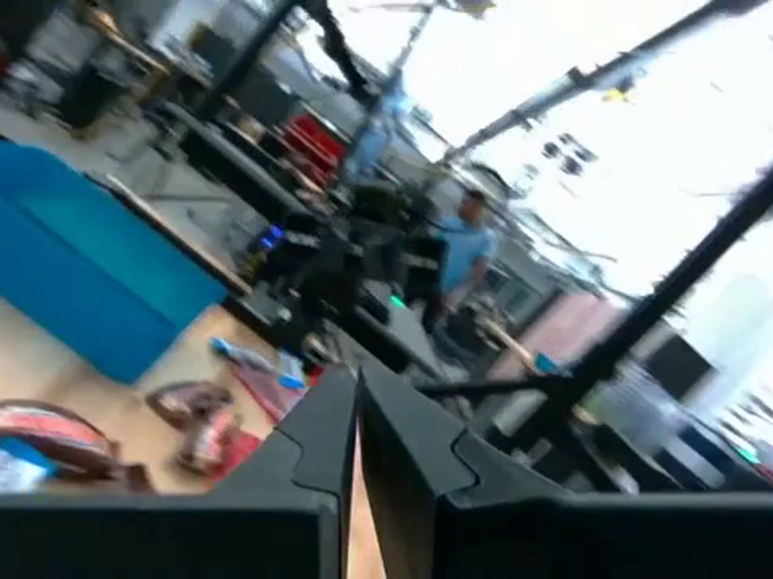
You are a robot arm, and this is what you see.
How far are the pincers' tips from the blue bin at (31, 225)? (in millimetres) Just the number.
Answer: 370
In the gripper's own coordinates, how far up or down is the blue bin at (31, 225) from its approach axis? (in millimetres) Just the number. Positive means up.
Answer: -31
